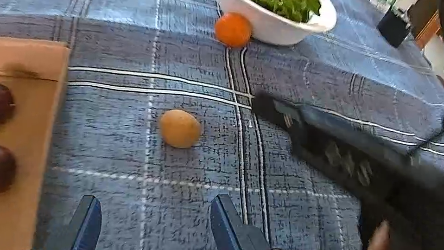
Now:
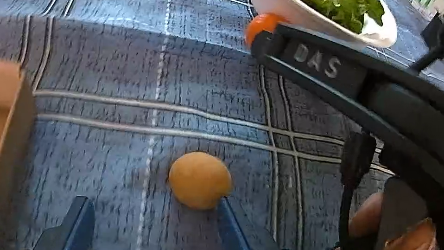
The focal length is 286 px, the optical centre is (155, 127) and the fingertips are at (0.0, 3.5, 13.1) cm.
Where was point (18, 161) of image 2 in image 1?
[62, 108]
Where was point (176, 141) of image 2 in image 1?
[168, 97]
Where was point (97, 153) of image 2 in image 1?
[114, 105]
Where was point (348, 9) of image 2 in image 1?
[289, 5]
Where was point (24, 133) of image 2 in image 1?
[64, 92]
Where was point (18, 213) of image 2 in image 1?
[61, 145]
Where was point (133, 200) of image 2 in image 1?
[141, 134]
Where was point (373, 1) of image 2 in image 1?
out of view
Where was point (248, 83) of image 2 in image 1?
[216, 62]
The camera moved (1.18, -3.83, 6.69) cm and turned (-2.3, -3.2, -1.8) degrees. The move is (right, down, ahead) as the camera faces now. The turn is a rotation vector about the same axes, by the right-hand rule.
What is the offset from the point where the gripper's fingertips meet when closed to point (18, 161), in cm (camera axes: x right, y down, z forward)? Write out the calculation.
In image 1: (62, 108)
Lens distortion: large, but it has little effect on this depth
Corrected for the turn = (62, 108) rotated by (2.3, 3.2, 1.8) degrees = (80, 94)
Shift in y = 94 - 161 = -67 px
Pixels from centre = 94 - 127 = -33 px
Depth = (focal length × move down - pixels from centre × move ahead) / shift = (286 × (-3.83) - (-33) × 6.69) / (-67) = (-1095.38 - (-220.77)) / (-67) = -874.61 / (-67) = 13.1 cm
Right of the camera ≈ -6.8 cm
Down from the camera ≈ 1.7 cm
Offset = (right, down, depth) - fingertips = (-6.8, 1.7, 13.1) - (0.0, 3.5, 13.1) = (-6.8, -1.8, 0.0) cm
Between the fingers? no
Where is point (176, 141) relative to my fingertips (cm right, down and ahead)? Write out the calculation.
In image 1: (168, 97)
Lens distortion: small
Corrected for the turn = (168, 97) rotated by (2.3, 3.2, 1.8) degrees = (185, 86)
Shift in y = 86 - 141 = -55 px
Pixels from centre = 86 - 127 = -41 px
Depth = (focal length × move down - pixels from centre × move ahead) / shift = (286 × (-3.83) - (-41) × 6.69) / (-55) = (-1095.38 - (-274.29)) / (-55) = -821.09 / (-55) = 14.9 cm
Right of the camera = (x - centre x) × depth / focal length = (176 - 155) × 14.9 / 286 = 1.1 cm
Down from the camera = (y - centre y) × depth / focal length = (141 - 127) × 14.9 / 286 = 0.7 cm
Offset = (right, down, depth) - fingertips = (1.1, 0.7, 14.9) - (0.0, 3.5, 13.1) = (1.1, -2.8, 1.8) cm
Between the fingers? no
